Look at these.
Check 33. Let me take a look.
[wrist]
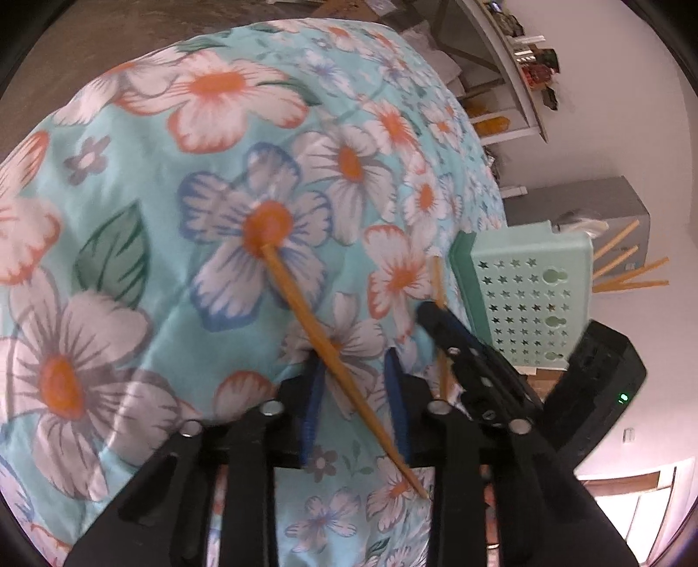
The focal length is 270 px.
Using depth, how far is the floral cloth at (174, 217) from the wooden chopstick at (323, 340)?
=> approximately 7.0 cm
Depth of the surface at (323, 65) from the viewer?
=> approximately 12.5 cm
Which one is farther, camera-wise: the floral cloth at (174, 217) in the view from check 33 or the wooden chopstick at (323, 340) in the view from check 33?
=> the wooden chopstick
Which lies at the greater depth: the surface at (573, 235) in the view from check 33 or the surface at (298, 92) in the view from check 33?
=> the surface at (573, 235) in the view from check 33
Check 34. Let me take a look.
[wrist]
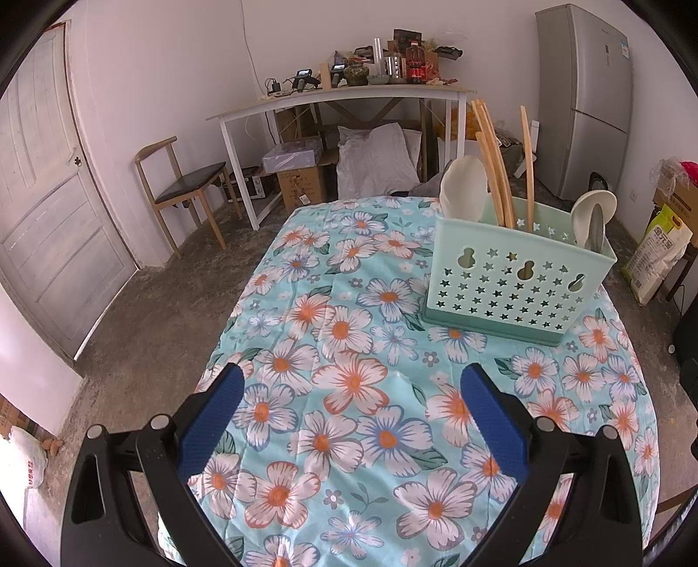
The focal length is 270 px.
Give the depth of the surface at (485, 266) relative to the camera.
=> approximately 22.4 cm
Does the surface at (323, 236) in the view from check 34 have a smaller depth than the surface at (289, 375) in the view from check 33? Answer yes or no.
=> no
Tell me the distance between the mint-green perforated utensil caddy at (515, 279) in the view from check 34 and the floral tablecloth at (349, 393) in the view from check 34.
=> approximately 19.4 cm
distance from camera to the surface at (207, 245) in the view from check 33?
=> approximately 7.4 cm
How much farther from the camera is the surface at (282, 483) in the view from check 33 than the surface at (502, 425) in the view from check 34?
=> 2.3 cm
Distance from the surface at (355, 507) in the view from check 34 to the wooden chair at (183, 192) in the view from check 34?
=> approximately 147.5 cm
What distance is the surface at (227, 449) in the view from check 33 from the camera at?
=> approximately 6.5 cm
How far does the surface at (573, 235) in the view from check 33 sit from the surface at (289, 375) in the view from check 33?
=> approximately 24.8 cm
